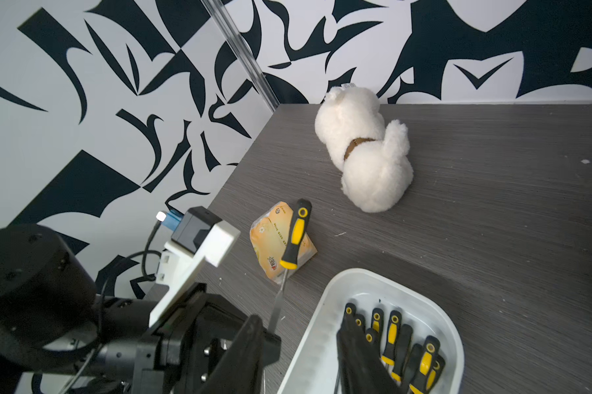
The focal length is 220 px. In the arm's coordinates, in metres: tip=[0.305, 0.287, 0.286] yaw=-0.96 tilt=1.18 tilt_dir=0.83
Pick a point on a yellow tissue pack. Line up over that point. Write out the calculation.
Yellow tissue pack: pixel (270, 227)
Going straight down, the gripper lands at: (400, 364)
Gap right in the image ~ -0.194 m
Gap up in the image ~ 0.216 m
Image right, in the arm's axes = (cos(yaw), sin(yaw)) = (cos(-0.96), sin(-0.96)) = (0.574, -0.819)
Image up, in the arm's axes = (-sin(yaw), cos(yaw)) = (0.819, 0.574)
Move = gap right * image right + gap up * image up = -0.194 * (0.574, -0.819) + 0.216 * (0.819, 0.574) = (0.066, 0.283) m
Goal = tip + move = (0.305, 0.287) + (0.066, 0.283) = (0.371, 0.570) m
Distance to move = sqrt(0.066**2 + 0.283**2) = 0.291 m
Lined up before the move (within 0.02 m)? 0.291 >= 0.02, so no
